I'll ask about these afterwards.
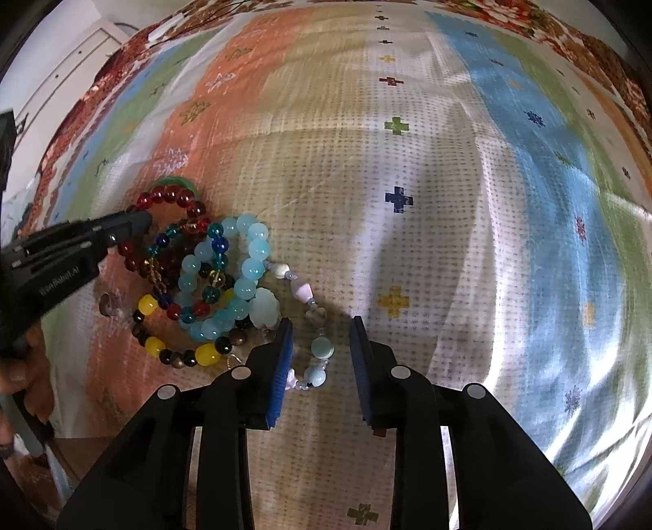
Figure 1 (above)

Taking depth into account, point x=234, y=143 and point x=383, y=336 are 17.0 centimeters apart.
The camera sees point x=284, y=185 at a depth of 14.6 centimeters.
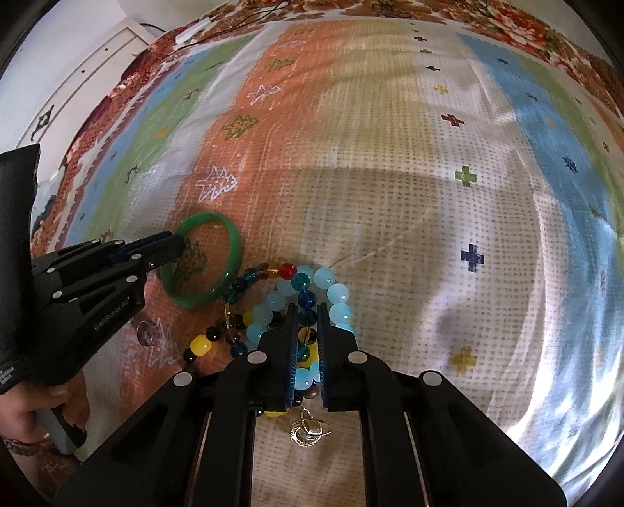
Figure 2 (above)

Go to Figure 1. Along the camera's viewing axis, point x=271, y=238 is 13.7 centimeters out.
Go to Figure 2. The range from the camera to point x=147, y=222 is 18.3 centimeters.
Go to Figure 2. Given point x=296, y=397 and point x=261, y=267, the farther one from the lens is point x=261, y=267.
